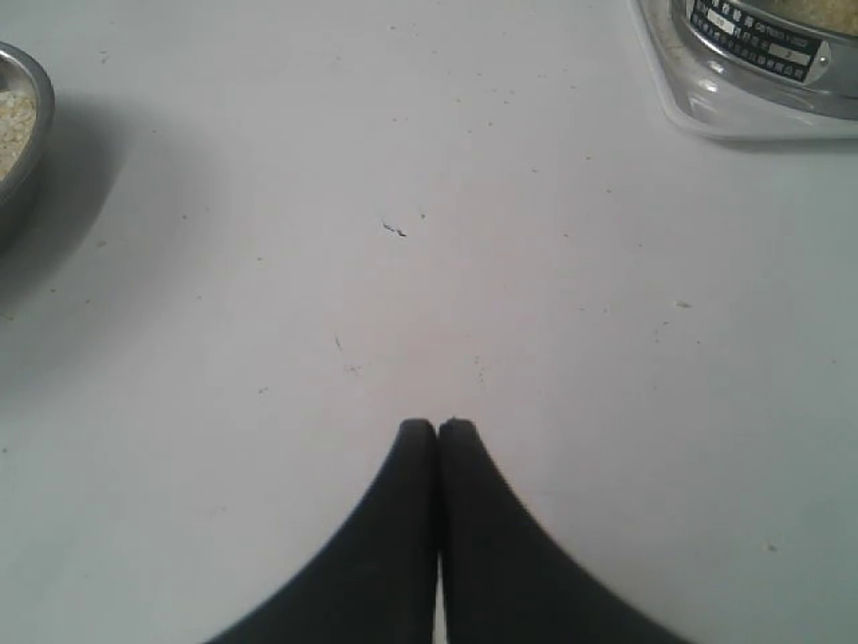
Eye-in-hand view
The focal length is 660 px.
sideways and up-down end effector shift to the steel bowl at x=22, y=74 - left by 218 mm and up by 56 mm
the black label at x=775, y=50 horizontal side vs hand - right
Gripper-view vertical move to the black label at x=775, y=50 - up
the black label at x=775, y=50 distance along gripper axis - 269 mm
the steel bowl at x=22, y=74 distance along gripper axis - 274 mm
